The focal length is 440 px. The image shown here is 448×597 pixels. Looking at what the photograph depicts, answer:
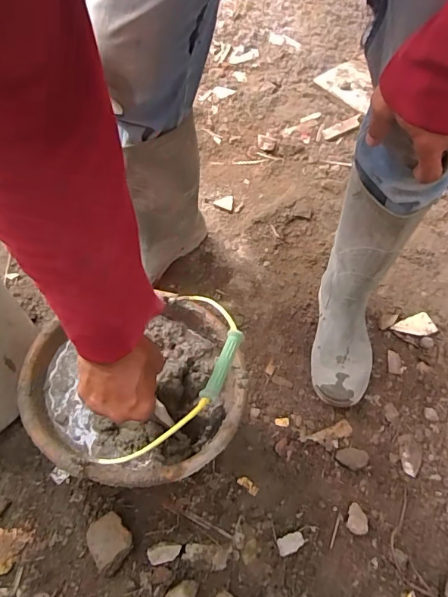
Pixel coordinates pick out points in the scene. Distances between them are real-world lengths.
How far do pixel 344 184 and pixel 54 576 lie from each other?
0.926 m

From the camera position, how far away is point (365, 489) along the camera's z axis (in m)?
0.711

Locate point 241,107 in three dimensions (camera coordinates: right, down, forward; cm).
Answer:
(4.4, -49.5, 115.0)

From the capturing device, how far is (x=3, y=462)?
2.375ft

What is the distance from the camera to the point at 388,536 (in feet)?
2.208

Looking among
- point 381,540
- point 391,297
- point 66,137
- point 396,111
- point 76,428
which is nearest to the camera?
point 66,137

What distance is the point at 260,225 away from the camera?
0.960 meters

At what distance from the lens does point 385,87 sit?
434 millimetres

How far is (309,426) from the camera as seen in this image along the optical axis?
2.481 ft

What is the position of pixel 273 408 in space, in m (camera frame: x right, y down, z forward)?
(0.086, 0.192, 0.775)

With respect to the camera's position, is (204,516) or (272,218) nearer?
(204,516)

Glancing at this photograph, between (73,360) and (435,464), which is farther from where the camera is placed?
(435,464)

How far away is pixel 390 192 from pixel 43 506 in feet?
2.246

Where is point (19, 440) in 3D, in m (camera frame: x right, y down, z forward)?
(-0.342, 0.238, 0.742)

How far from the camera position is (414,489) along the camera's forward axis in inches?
28.11

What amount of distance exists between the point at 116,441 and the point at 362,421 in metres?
0.420

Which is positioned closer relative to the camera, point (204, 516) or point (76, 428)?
point (76, 428)

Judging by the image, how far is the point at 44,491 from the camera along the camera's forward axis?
708 mm

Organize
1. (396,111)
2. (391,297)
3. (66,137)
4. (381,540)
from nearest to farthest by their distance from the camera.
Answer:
1. (66,137)
2. (396,111)
3. (381,540)
4. (391,297)

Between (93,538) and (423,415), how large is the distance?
566 millimetres

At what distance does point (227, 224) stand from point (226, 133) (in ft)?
0.965

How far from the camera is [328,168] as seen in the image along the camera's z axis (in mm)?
1044

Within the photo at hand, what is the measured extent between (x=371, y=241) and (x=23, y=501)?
26.06 inches
